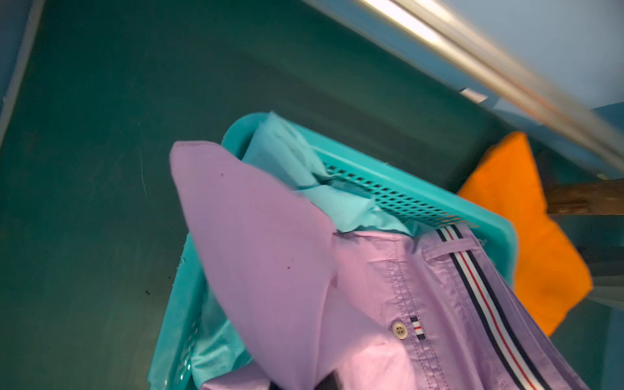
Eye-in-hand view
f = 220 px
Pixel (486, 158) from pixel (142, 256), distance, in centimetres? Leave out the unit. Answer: 52.9
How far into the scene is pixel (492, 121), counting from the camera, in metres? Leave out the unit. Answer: 0.412
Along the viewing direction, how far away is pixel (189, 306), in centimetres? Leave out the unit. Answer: 15.7
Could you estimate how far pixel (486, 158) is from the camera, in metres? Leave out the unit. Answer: 0.380
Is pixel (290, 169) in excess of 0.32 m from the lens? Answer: no
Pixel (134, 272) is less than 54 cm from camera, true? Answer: yes
